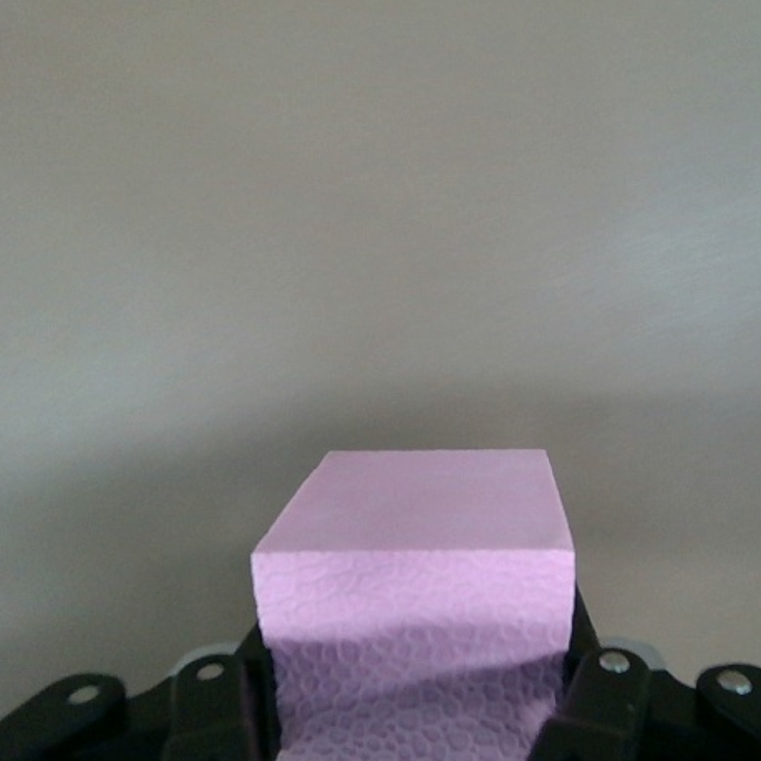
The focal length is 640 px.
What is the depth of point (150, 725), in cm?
10.5
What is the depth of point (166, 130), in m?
0.287
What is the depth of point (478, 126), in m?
0.273
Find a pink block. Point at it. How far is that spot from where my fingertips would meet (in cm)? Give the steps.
Where the fingertips would meet: at (430, 599), depth ≈ 16.4 cm
Pink block: at (415, 571), depth ≈ 11.8 cm
Forward = object depth - fingertip depth = 11.8 - 16.4 = -4.6 cm
Right of the fingertips ≈ 0.0 cm
Down from the fingertips ≈ -2.2 cm
Total distance = sqrt(forward^2 + right^2 + down^2) = sqrt((-4.6)^2 + 0.0^2 + (-2.2)^2) = 5.1 cm
